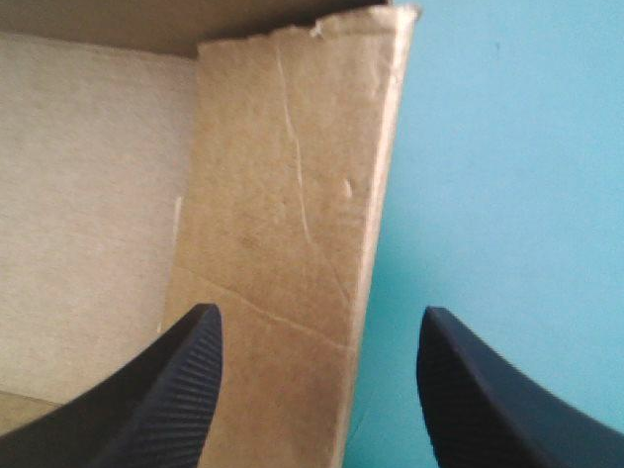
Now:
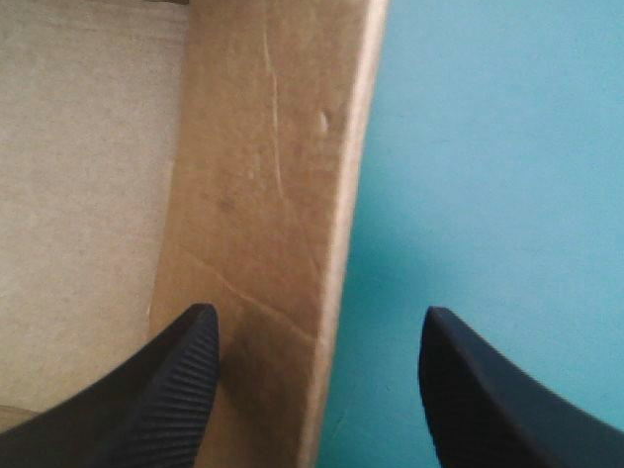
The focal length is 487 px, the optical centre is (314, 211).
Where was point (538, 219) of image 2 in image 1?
[524, 243]
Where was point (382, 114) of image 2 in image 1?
[394, 159]
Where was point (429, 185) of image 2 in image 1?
[434, 216]
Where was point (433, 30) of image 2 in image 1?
[434, 92]
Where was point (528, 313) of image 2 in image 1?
[518, 321]
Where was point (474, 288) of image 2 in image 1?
[473, 300]
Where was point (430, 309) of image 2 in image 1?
on the gripper
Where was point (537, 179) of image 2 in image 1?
[522, 211]
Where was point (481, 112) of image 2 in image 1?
[474, 157]
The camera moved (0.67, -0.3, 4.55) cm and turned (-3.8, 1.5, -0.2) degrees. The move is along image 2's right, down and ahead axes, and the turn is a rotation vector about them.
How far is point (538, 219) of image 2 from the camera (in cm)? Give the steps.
Same point in image 1: (524, 243)
Lens distortion: small
With the camera's turn undone = (524, 243) rotated by (3.8, -1.5, 0.2) degrees = (509, 211)
Disparity in x = 509 - 538 = -29 px
Pixels from centre = 509 - 314 = 195 px
Depth = (focal length * move right - pixels from centre * move ahead) / disparity = (487 * 0.67 - 195 * 4.55) / (-29) = (326.29 - 887.25) / (-29) = -560.96 / (-29) = 19.3 cm
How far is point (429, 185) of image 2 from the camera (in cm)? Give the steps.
Same point in image 1: (434, 216)
Lens distortion: small
With the camera's turn undone = (434, 216) rotated by (3.8, -1.5, 0.2) degrees = (421, 184)
Disparity in x = 421 - 429 = -8 px, too small to triangulate
Estimated depth: about 19.4 cm
